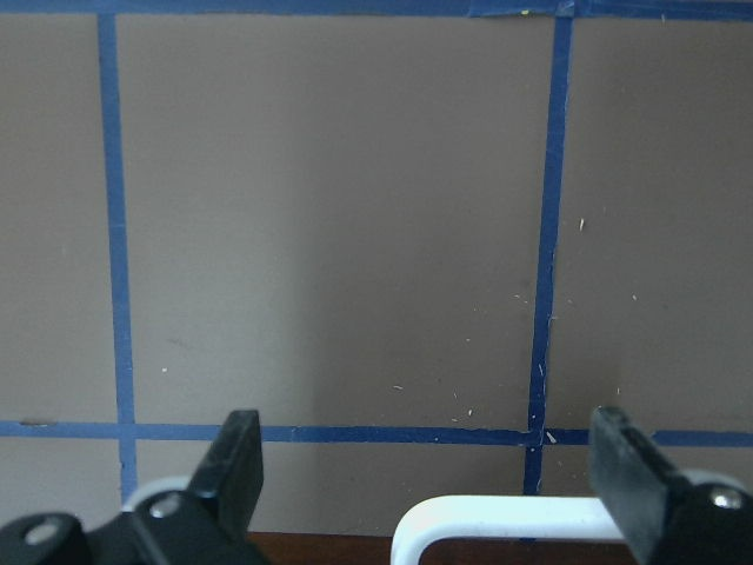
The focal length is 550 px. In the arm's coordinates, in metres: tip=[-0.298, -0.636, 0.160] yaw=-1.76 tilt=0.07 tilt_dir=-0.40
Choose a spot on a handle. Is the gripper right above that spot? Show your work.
Handle: pixel (505, 507)
Where the gripper would land: (408, 312)
Error right in the image ≈ 0.025 m
Error up in the image ≈ -0.035 m
Image right, in the arm's axes = (cos(yaw), sin(yaw)) = (cos(-1.76), sin(-1.76)) = (-0.188, -0.982)
Image up, in the arm's axes = (-sin(yaw), cos(yaw)) = (0.982, -0.188)
Move = error right × image right + error up × image up = 0.025 × (-0.188, -0.982) + (-0.035) × (0.982, -0.188) = (-0.039, -0.018) m
New position = tip + move = (-0.298, -0.636) + (-0.039, -0.018) = (-0.337, -0.654) m
Distance to move = √((-0.039)² + (-0.018)²) = 0.043 m
Lined up (within 0.02 m)? 0.043 ≥ 0.02, so no
